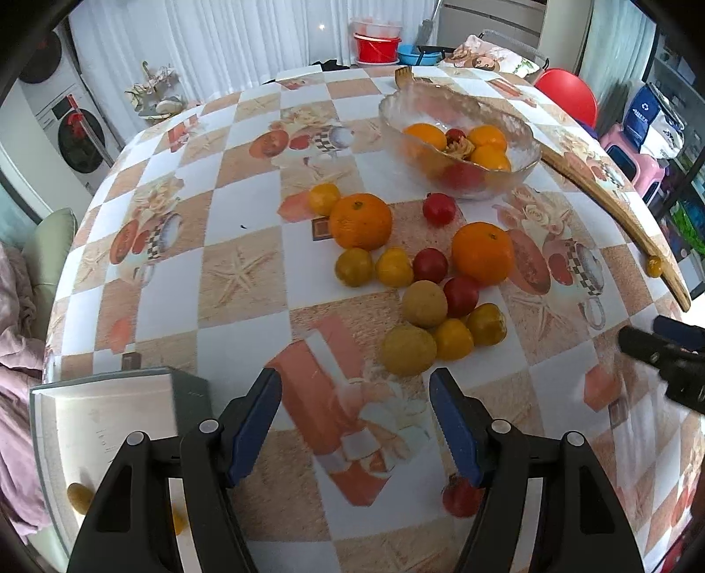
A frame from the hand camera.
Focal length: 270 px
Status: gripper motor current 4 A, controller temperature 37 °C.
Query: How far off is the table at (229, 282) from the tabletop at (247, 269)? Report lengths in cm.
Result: 1.5 cm
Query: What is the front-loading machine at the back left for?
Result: It is normally used for doing laundry.
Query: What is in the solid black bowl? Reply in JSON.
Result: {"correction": "The bowl is clear, not black", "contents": "fruit"}
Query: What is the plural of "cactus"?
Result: Cacti or cactuses
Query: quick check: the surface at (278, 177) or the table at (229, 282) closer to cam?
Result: the table at (229, 282)
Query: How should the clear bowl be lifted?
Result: Keep it level, grip firmly
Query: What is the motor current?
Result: The gripper motor current is 4 A.
